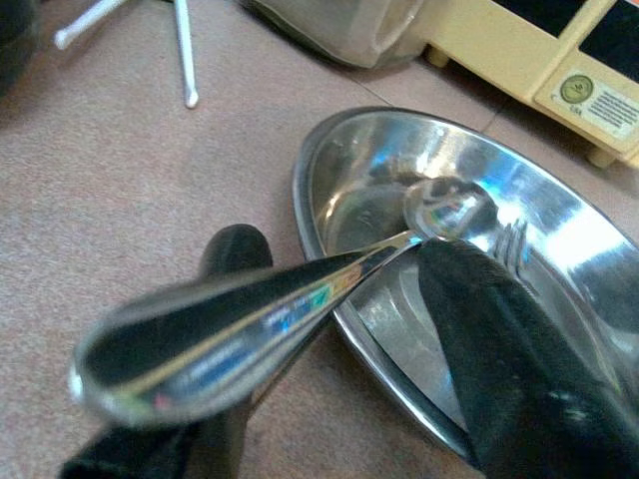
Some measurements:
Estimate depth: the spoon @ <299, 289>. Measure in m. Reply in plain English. 0.068 m or so.
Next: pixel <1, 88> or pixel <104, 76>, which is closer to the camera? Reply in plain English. Should be pixel <1, 88>.
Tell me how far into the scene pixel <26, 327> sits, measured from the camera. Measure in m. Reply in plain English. Close to 0.094 m.
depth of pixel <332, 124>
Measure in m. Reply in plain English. The depth is 0.161 m.
